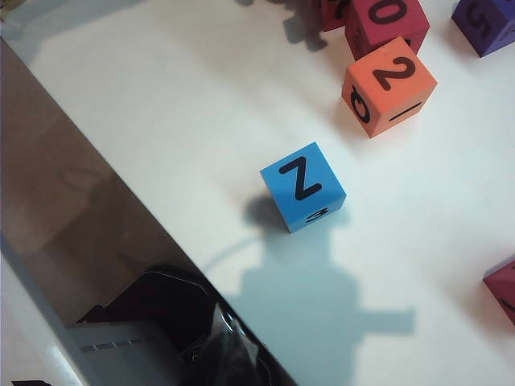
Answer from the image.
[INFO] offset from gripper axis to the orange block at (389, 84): Right: 104 mm, up: 2 mm.
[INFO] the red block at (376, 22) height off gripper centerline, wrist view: Up: 43 mm.
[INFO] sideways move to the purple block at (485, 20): Right: 193 mm.
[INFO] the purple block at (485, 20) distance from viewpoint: 311 mm.
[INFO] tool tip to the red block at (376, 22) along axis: 271 mm.
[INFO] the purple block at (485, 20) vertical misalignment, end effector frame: Up: 43 mm.
